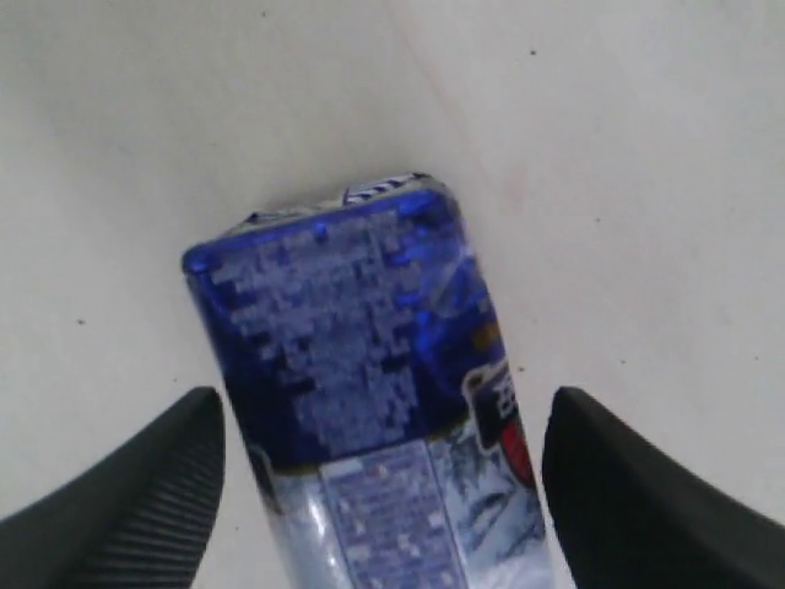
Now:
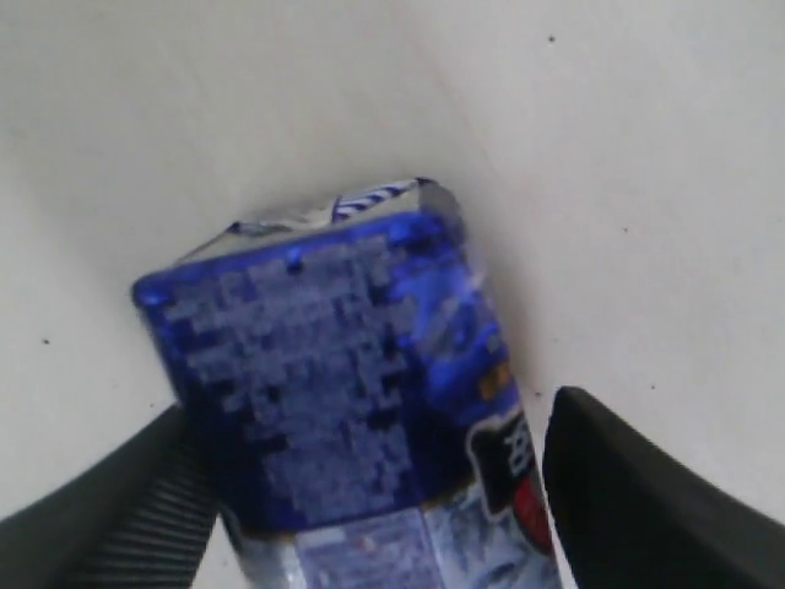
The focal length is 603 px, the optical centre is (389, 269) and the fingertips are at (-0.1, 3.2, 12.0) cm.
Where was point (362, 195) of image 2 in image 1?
[368, 187]
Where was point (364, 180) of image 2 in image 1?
[367, 178]
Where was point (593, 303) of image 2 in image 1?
[570, 285]
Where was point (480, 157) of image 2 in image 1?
[472, 154]
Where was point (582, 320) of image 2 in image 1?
[561, 301]
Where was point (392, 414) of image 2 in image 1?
[402, 359]
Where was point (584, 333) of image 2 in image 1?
[563, 312]
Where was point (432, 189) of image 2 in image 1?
[429, 180]
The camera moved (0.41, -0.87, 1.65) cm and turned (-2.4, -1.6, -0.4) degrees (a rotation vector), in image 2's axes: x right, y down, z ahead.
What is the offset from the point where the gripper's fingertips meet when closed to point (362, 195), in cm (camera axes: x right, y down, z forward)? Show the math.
Match in image 1: (368, 187)
Lens distortion: small
Corrected for the turn = (368, 187) rotated by (2.4, 1.6, 0.4) degrees = (385, 161)
Parallax in y = 161 − 195 = -34 px
Pixels from centre = 161 − 269 = -108 px
Depth = (focal length × move down − pixels from centre × move ahead) / parallax = (603 × (-0.87) − (-108) × 1.65) / (-34) = (-524.61 − (-178.2)) / (-34) = -346.41 / (-34) = 10.2 cm
Right of the camera = (x − centre x) × depth / focal length = (362 − 389) × 10.2 / 603 = -0.5 cm
Down from the camera = (y − centre y) × depth / focal length = (195 − 269) × 10.2 / 603 = -1.3 cm
From the fingertips = (right, down, depth) − fingertips = (-0.5, -1.3, 10.2) − (-0.1, 3.2, 12.0) = (-0.4, -4.5, -1.8) cm
Between the fingers? no
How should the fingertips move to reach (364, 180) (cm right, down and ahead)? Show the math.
Match in image 1: (367, 178)
Lens distortion: small
Corrected for the turn = (367, 178) rotated by (2.4, 1.6, 0.4) degrees = (384, 152)
Parallax in y = 152 − 180 = -28 px
Pixels from centre = 152 − 269 = -117 px
Depth = (focal length × move down − pixels from centre × move ahead) / parallax = (603 × (-0.87) − (-117) × 1.65) / (-28) = (-524.61 − (-193.05)) / (-28) = -331.56 / (-28) = 11.8 cm
Right of the camera = (x − centre x) × depth / focal length = (364 − 389) × 11.8 / 603 = -0.5 cm
Down from the camera = (y − centre y) × depth / focal length = (180 − 269) × 11.8 / 603 = -1.7 cm
From the fingertips = (right, down, depth) − fingertips = (-0.5, -1.7, 11.8) − (-0.1, 3.2, 12.0) = (-0.4, -4.9, -0.2) cm
Between the fingers? no
